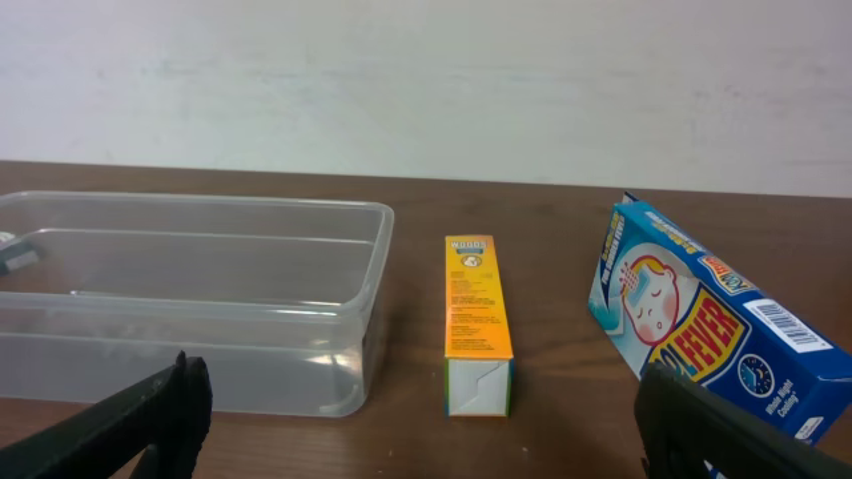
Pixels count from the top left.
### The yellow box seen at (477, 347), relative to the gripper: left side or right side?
right

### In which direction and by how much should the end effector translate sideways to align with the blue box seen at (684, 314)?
right by 16.1 cm

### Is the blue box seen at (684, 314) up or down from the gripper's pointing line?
down

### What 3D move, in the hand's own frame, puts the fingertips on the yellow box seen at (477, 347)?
right by 3.2 cm; down by 9.6 cm; forward by 13.6 cm

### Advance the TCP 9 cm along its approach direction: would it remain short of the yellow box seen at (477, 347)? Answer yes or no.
yes

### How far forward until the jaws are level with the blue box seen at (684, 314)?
~15.0 cm

